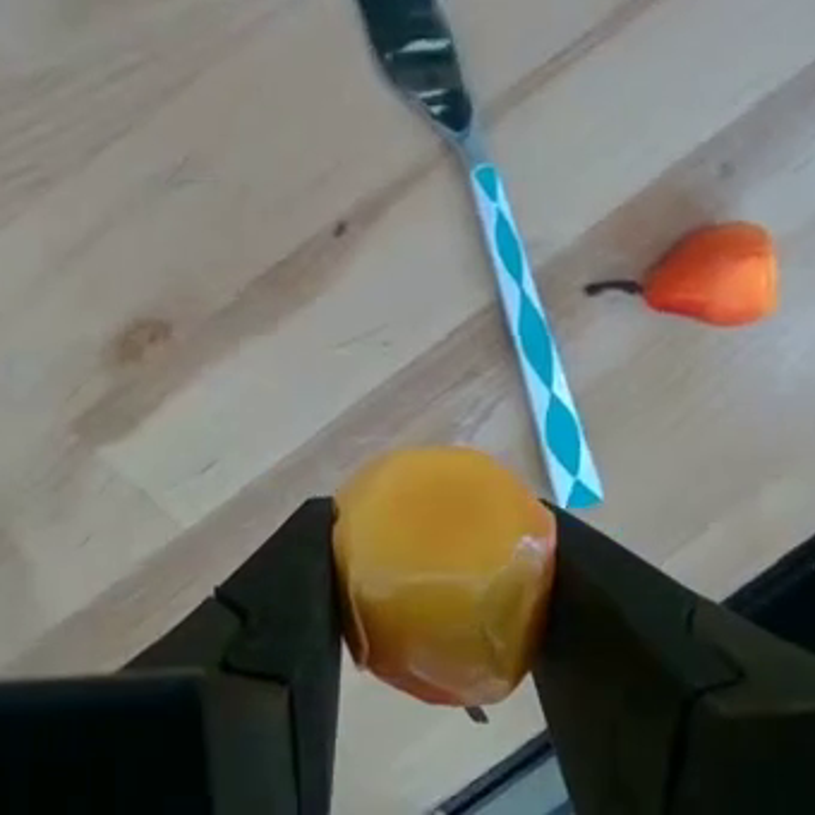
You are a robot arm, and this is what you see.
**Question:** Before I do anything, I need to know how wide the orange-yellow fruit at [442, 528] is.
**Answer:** 23mm

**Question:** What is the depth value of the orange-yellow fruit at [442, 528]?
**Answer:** 84mm

